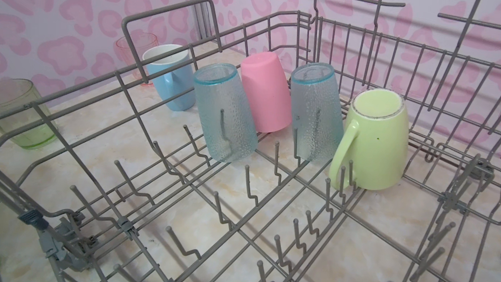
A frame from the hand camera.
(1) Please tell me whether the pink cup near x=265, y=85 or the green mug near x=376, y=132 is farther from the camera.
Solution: the pink cup
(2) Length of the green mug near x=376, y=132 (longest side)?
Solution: 121 millimetres
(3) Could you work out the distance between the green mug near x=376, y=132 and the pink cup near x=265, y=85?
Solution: 184 millimetres
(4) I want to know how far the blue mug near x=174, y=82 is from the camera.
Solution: 459 millimetres
